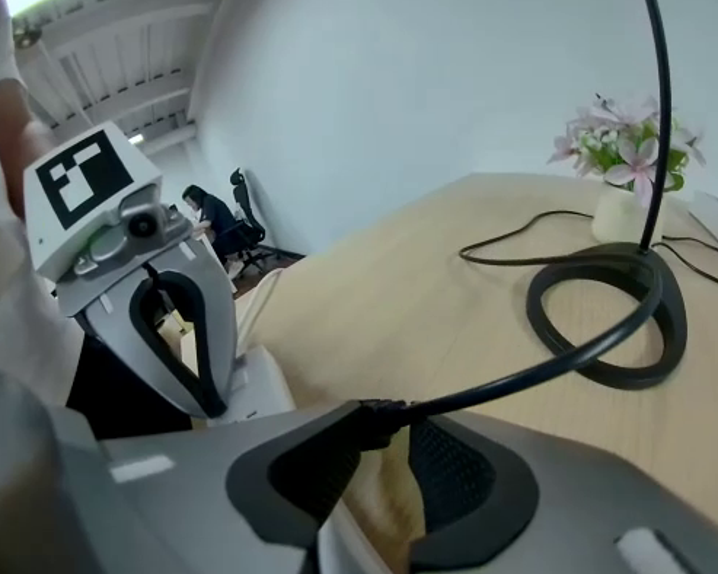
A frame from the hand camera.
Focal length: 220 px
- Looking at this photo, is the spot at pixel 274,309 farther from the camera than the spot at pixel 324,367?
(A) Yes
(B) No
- A
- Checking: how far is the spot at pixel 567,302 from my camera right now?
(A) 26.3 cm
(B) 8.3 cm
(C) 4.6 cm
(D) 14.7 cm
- D
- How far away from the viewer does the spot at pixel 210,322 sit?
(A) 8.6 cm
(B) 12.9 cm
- B
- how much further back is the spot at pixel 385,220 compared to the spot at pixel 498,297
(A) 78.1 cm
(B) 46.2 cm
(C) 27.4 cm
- C
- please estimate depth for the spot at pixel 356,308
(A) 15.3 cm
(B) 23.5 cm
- B
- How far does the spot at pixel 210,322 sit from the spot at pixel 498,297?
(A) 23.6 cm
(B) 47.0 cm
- A
